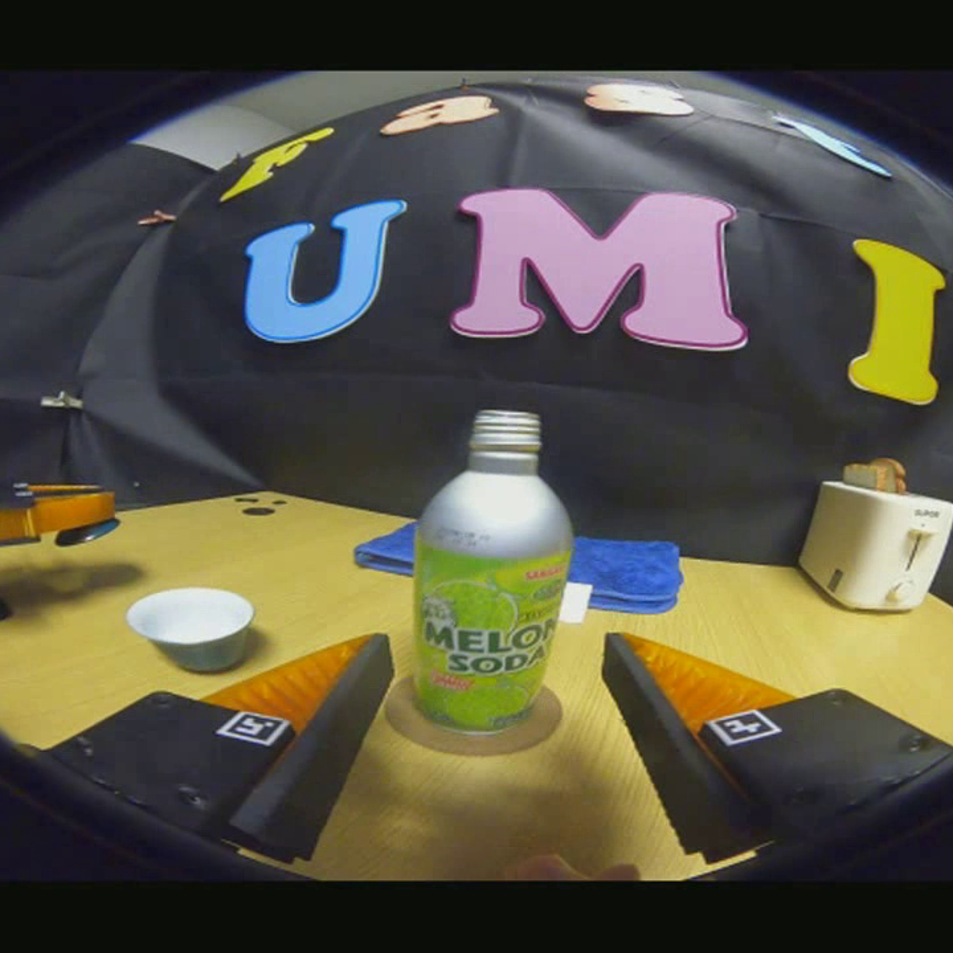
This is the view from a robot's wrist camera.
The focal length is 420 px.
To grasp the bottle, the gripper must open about 2 inches.
